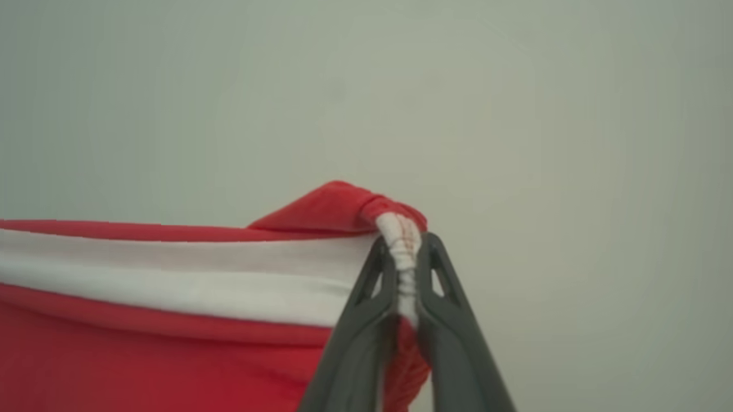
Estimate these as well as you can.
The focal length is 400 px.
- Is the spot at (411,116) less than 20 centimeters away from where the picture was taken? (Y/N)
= N.
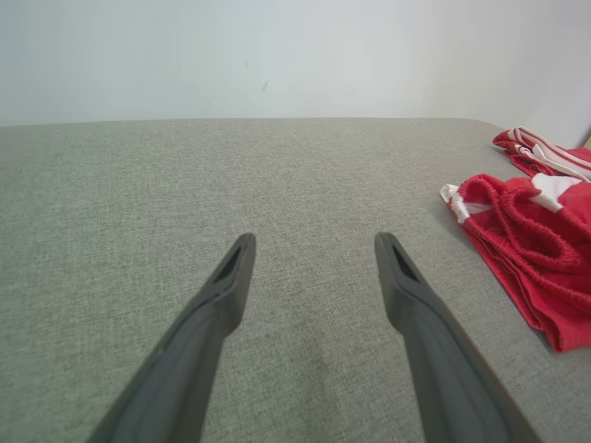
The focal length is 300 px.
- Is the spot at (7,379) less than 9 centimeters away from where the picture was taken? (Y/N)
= N.
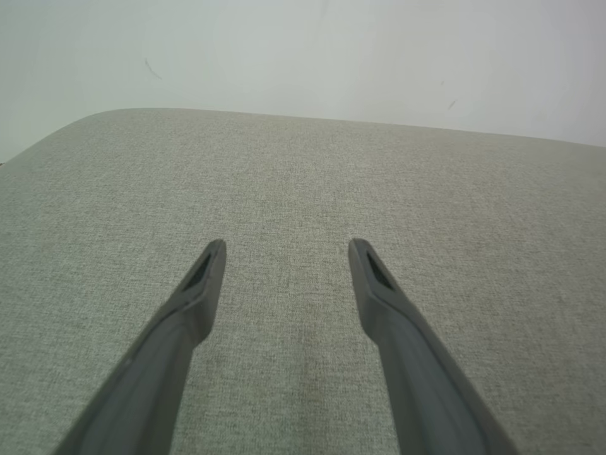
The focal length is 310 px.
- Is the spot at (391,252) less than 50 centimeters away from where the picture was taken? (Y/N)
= Y.
